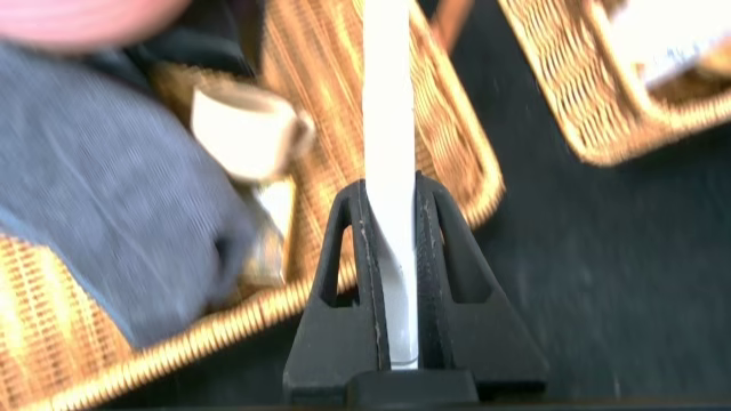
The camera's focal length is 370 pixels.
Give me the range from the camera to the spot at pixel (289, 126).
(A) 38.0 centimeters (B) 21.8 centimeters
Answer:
B
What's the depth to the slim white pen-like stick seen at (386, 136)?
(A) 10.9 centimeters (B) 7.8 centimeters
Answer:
A
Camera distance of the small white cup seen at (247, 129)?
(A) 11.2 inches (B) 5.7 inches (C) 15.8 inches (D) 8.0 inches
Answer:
D
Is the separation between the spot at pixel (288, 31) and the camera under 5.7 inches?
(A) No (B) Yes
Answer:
A
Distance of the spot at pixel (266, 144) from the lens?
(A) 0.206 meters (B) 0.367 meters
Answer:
A
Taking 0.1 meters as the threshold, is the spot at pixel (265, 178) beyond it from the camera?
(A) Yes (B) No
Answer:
A
